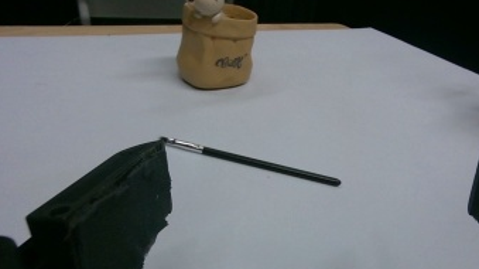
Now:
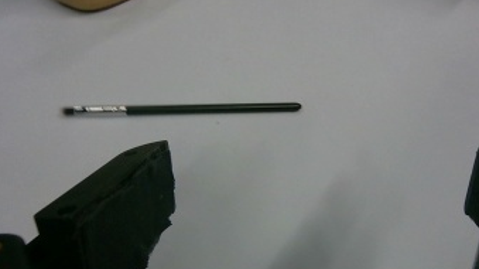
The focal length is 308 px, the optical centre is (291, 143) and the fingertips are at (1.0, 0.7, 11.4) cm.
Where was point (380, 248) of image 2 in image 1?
out of view
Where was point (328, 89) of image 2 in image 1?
[367, 178]
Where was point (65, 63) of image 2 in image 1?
[173, 113]
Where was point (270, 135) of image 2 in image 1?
[308, 197]
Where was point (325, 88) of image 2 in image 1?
[365, 176]
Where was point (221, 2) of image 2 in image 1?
[295, 102]
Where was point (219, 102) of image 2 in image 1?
[274, 164]
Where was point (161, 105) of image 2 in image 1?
[229, 154]
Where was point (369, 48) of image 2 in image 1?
[412, 158]
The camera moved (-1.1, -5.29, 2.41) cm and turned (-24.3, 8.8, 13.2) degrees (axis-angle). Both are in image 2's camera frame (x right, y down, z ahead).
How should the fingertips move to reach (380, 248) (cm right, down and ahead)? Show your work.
Same point in image 1: out of view, so can't triangulate
Depth by eye: about 17.5 cm
Right of the camera = (x - centre x) * depth / focal length = (380 - 291) * 17.5 / 308 = 5.1 cm
Down from the camera = (y - centre y) * depth / focal length = (248 - 143) * 17.5 / 308 = 6.0 cm
Offset = (right, down, depth) - fingertips = (5.1, 6.0, 17.5) - (1.0, 0.7, 11.4) = (4.1, 5.3, 6.1) cm
Between the fingers? no
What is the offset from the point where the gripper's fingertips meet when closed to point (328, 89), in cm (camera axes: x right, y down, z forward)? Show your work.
Same point in image 1: (367, 178)
Lens distortion: small
With the camera's turn undone = (367, 178) rotated by (24.3, -8.8, -13.2) degrees = (311, 32)
Disparity in y = 32 - 89 = -57 px
Pixels from centre = 32 - 143 = -111 px
Depth = (focal length * move down - pixels from centre * move ahead) / disparity = (308 * (-5.29) - (-111) * 2.41) / (-57) = (-1629.32 - (-267.51)) / (-57) = -1361.81 / (-57) = 23.9 cm
Right of the camera = (x - centre x) * depth / focal length = (328 - 291) * 23.9 / 308 = 2.9 cm
Down from the camera = (y - centre y) * depth / focal length = (89 - 143) * 23.9 / 308 = -4.2 cm
Offset = (right, down, depth) - fingertips = (2.9, -4.2, 23.9) - (1.0, 0.7, 11.4) = (1.9, -4.9, 12.5) cm
Between the fingers? no
